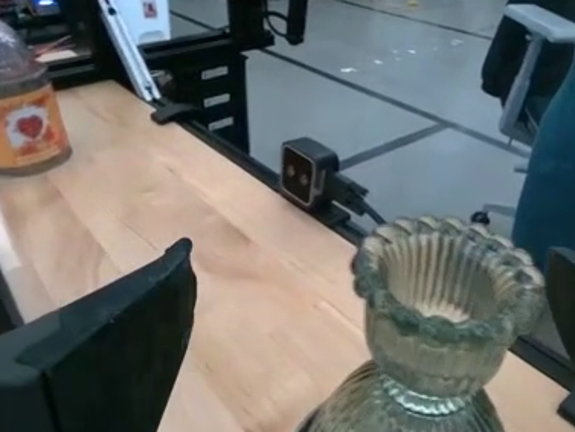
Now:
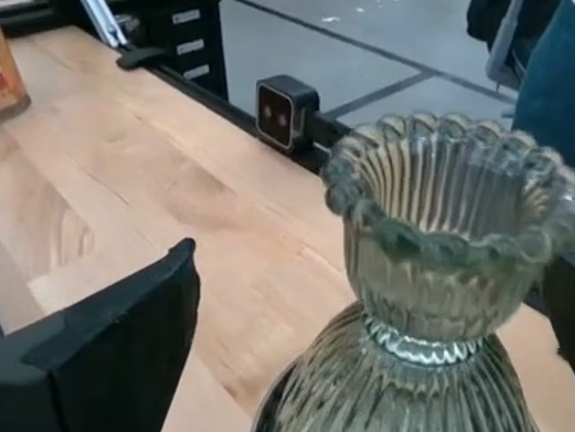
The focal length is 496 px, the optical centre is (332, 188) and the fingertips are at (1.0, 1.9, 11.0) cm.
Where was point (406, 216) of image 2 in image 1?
[413, 295]
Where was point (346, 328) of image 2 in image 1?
[363, 383]
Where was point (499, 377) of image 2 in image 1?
[486, 429]
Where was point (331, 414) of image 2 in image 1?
out of view
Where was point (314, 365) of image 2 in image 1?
[335, 413]
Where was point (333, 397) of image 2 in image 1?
out of view
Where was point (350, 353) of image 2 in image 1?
[366, 403]
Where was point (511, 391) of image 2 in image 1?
out of view
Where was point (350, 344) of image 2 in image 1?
[366, 395]
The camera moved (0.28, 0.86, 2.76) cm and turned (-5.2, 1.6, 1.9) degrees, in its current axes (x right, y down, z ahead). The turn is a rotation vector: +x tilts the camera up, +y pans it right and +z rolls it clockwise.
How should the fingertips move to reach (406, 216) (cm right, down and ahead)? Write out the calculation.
Match in image 1: (413, 295)
Lens distortion: small
With the camera's turn undone = (413, 295) rotated by (5.2, -1.6, -1.9) degrees = (400, 246)
Shift in y = 246 - 216 = 30 px
Pixels from centre = 246 - 188 = 58 px
Depth = (focal length * move down - pixels from centre * move ahead) / shift = (496 * 0.86 - 58 * 2.76) / 30 = (426.56 - 160.08) / 30 = 266.48 / 30 = 8.9 cm
Right of the camera = (x - centre x) * depth / focal length = (406 - 332) * 8.9 / 496 = 1.3 cm
Down from the camera = (y - centre y) * depth / focal length = (216 - 188) * 8.9 / 496 = 0.5 cm
Offset = (right, down, depth) - fingertips = (1.3, 0.5, 8.9) - (1.0, 1.9, 11.0) = (0.3, -1.4, -2.1) cm
Between the fingers? no
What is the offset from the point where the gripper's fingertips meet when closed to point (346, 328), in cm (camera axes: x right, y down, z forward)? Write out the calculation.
Match in image 1: (363, 383)
Lens distortion: small
With the camera's turn undone = (363, 383) rotated by (5.2, -1.6, -1.9) degrees = (354, 332)
Shift in x = 354 - 346 = 8 px, too small to triangulate
Estimated depth ≈ 9.7 cm
Right of the camera = (x - centre x) * depth / focal length = (346 - 332) * 9.7 / 496 = 0.3 cm
Down from the camera = (y - centre y) * depth / focal length = (328 - 188) * 9.7 / 496 = 2.7 cm
Offset = (right, down, depth) - fingertips = (0.3, 2.7, 9.7) - (1.0, 1.9, 11.0) = (-0.7, 0.8, -1.3) cm
Between the fingers? yes
